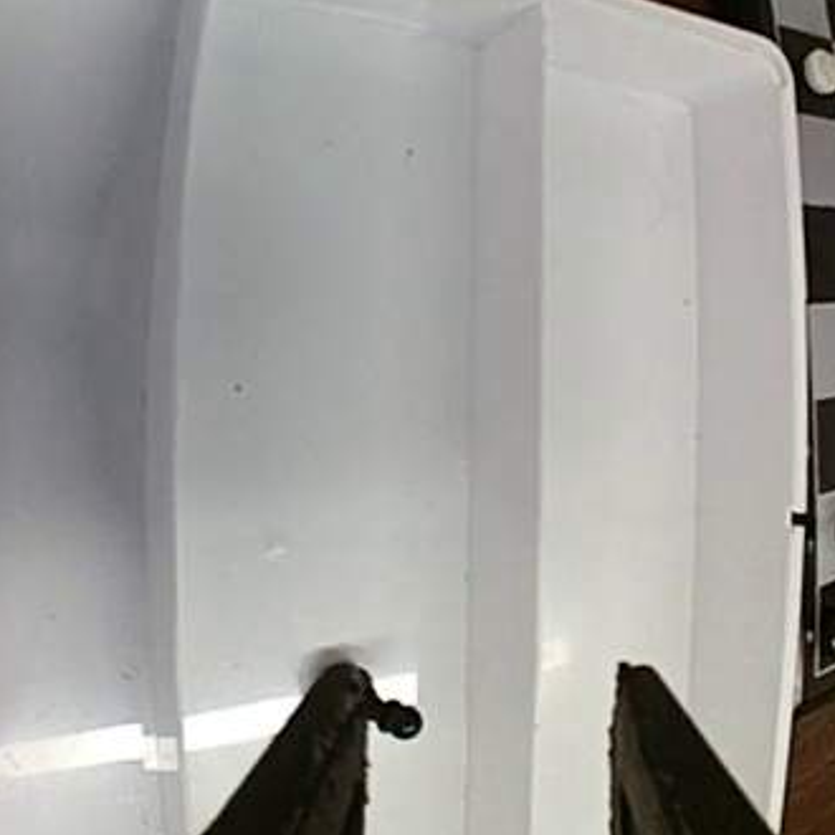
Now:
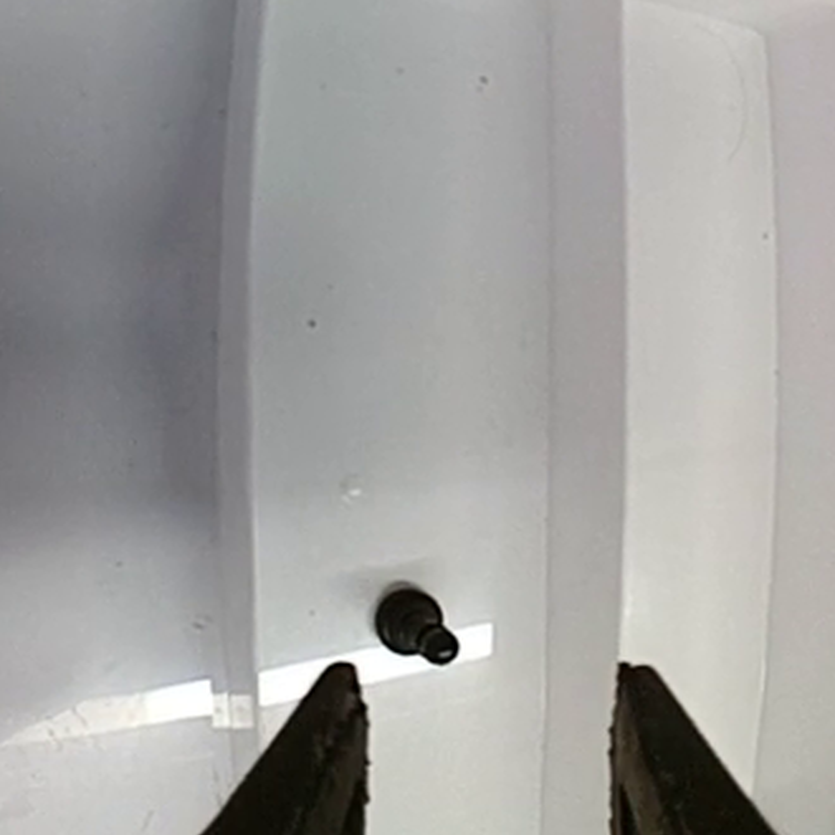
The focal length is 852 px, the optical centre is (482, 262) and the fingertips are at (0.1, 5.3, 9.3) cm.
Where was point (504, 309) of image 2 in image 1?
[425, 376]
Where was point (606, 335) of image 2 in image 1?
[521, 404]
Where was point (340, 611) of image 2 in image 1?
[264, 664]
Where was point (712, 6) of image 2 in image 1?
[636, 78]
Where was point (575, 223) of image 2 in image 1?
[495, 292]
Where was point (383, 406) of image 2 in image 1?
[306, 469]
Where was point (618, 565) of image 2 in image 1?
[534, 625]
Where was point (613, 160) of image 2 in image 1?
[531, 233]
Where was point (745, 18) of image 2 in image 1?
[670, 90]
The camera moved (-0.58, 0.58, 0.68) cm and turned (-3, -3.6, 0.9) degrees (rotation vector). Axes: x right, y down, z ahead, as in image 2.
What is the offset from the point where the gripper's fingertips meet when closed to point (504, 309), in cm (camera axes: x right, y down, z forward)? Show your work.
Match in image 1: (425, 376)
Lens distortion: small
Corrected for the turn = (425, 376) rotated by (3, 3.6, -0.9) degrees = (480, 331)
Parallax in x = 480 - 504 = -24 px
Pixels from centre = 480 - 482 = -2 px
Depth = (focal length × move right - pixels from centre × move ahead) / parallax = (852 × (-0.58) - (-2) × 0.68) / (-24) = (-494.16 - (-1.36)) / (-24) = -492.8 / (-24) = 20.5 cm
Right of the camera = (x - centre x) × depth / focal length = (504 - 482) × 20.5 / 852 = 0.5 cm
Down from the camera = (y - centre y) × depth / focal length = (309 - 262) × 20.5 / 852 = 1.1 cm
Offset = (right, down, depth) - fingertips = (0.5, 1.1, 20.5) - (0.1, 5.3, 9.3) = (0.4, -4.2, 11.2) cm
Between the fingers? no
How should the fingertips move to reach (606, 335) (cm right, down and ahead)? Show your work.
Match in image 1: (521, 404)
Lens distortion: small
Corrected for the turn = (521, 404) rotated by (3, 3.6, -0.9) degrees = (576, 358)
Parallax in x = 576 - 606 = -30 px
Pixels from centre = 576 - 482 = 94 px
Depth = (focal length × move right - pixels from centre × move ahead) / parallax = (852 × (-0.58) - 94 × 0.68) / (-30) = (-494.16 - 63.92) / (-30) = -558.08 / (-30) = 18.6 cm
Right of the camera = (x - centre x) × depth / focal length = (606 - 482) × 18.6 / 852 = 2.7 cm
Down from the camera = (y - centre y) × depth / focal length = (335 - 262) × 18.6 / 852 = 1.6 cm
Offset = (right, down, depth) - fingertips = (2.7, 1.6, 18.6) - (0.1, 5.3, 9.3) = (2.6, -3.7, 9.3) cm
Between the fingers? no
